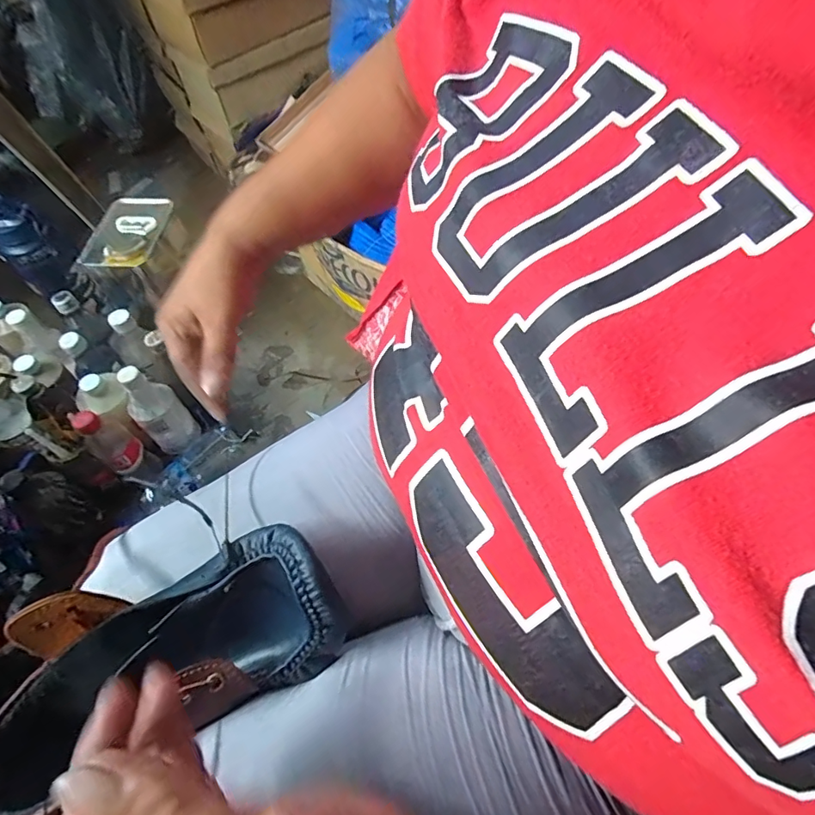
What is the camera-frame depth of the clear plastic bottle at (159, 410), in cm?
76.1
